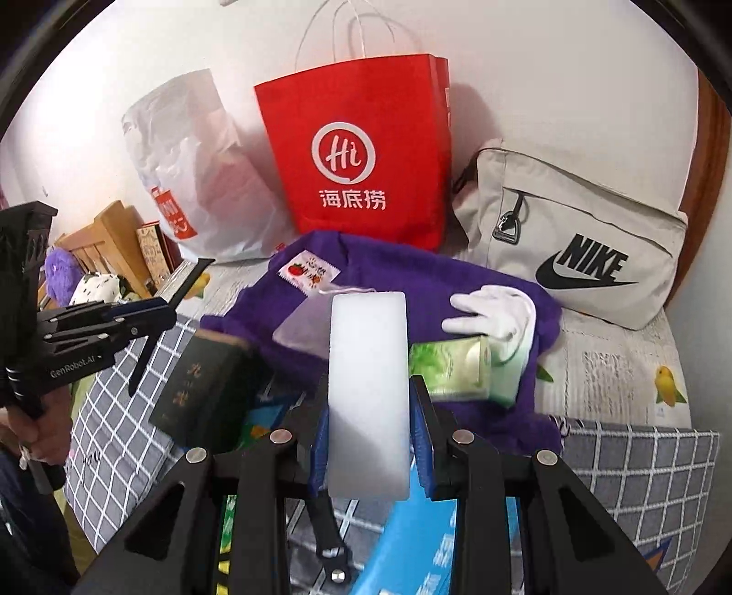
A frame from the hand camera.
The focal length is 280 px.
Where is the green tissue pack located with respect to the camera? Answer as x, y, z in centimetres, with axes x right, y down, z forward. (7.0, 4.9, 23.0)
